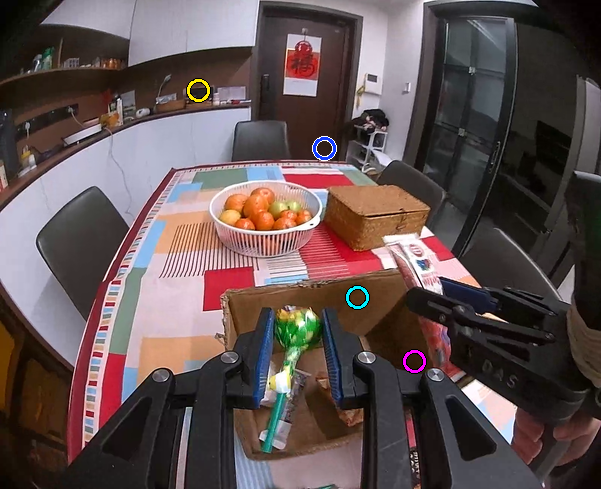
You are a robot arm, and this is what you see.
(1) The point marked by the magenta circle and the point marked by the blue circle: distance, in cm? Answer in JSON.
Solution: {"answer_cm": 237}
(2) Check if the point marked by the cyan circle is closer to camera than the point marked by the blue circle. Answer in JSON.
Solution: {"answer": true}
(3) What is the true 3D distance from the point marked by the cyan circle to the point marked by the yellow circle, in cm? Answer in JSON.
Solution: {"answer_cm": 202}
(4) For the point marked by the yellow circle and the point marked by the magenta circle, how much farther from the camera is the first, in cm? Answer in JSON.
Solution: {"answer_cm": 115}
